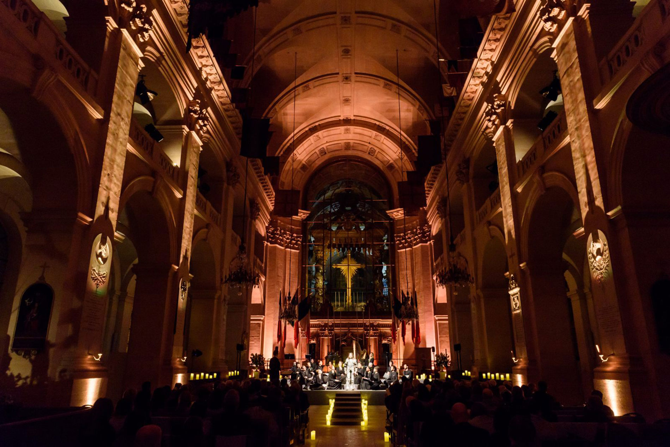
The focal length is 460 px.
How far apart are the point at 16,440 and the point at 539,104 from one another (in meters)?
12.4

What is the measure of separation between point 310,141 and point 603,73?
18.3m

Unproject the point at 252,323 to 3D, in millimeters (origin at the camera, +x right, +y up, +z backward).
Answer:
(-3979, -4810, -22047)

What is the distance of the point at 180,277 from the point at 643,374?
9.78m

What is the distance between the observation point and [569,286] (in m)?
15.5

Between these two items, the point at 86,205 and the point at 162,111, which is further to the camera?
the point at 162,111

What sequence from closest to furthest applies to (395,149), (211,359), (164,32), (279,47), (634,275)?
(634,275)
(164,32)
(211,359)
(279,47)
(395,149)

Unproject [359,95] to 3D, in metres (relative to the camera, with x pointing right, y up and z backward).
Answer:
(1.19, 6.25, -22.33)

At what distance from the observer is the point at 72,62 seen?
748cm

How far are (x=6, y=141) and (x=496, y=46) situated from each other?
11469 mm

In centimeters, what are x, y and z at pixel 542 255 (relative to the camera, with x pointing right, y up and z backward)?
(504, -77, -1110)

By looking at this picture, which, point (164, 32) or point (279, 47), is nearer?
point (164, 32)

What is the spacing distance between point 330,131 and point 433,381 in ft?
56.3

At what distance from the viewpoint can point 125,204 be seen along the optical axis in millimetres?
10406

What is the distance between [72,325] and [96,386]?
3.82ft

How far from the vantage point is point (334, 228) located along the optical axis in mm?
27391

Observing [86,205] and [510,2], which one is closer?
[86,205]

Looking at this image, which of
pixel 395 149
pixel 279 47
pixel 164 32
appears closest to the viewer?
pixel 164 32

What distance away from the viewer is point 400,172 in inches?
1016

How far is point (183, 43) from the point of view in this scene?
37.3ft

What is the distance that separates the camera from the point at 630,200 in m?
7.29

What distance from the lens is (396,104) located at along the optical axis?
22391 millimetres

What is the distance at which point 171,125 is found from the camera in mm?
12398
